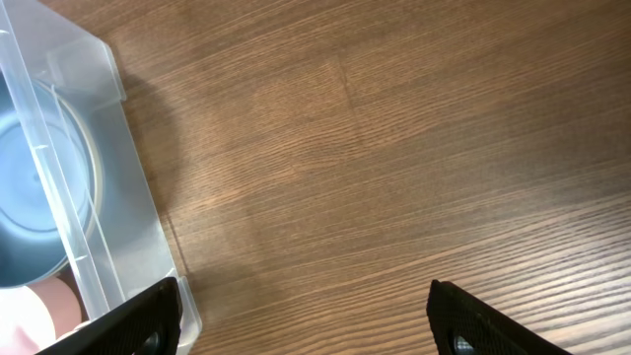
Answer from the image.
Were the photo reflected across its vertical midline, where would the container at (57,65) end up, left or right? Right.
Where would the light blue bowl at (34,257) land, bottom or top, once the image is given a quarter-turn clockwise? Top.
